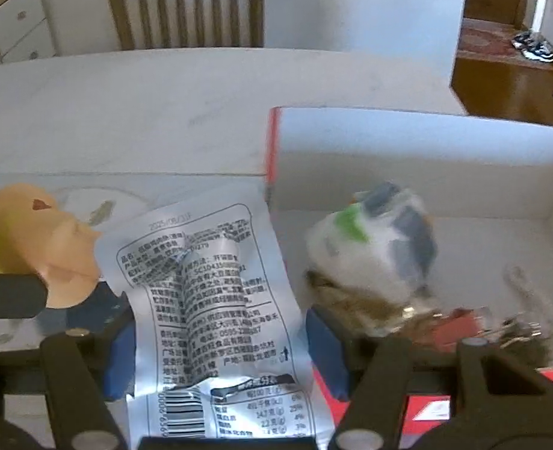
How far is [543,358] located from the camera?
11.02 inches

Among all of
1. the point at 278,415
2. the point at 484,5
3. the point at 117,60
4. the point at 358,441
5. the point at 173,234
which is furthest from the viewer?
the point at 484,5

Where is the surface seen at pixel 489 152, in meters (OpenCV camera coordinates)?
(0.182, -0.059, 0.347)

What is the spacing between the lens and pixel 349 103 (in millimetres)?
535

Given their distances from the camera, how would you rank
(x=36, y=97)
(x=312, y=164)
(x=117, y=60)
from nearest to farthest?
(x=312, y=164) < (x=36, y=97) < (x=117, y=60)

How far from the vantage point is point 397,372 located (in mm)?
84

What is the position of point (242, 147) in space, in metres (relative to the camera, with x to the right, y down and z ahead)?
(-0.037, -0.083, 0.477)

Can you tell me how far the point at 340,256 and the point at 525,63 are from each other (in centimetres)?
268.0

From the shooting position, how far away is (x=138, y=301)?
145mm

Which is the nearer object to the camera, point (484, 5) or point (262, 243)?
point (262, 243)

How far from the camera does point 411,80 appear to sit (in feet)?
1.900

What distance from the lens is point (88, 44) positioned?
50.31 inches

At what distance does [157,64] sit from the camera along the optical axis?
61.6cm

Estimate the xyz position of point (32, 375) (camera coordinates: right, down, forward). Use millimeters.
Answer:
(-50, 32, 79)

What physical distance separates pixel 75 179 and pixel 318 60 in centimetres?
37.4

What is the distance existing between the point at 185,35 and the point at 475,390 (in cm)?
135.6

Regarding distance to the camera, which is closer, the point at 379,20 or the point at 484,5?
the point at 379,20

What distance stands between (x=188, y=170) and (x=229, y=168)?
0.042 metres

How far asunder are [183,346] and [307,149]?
0.807 feet

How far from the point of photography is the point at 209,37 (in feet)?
4.098

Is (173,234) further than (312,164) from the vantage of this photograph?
No

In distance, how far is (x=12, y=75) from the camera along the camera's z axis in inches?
24.66

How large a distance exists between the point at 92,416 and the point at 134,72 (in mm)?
619
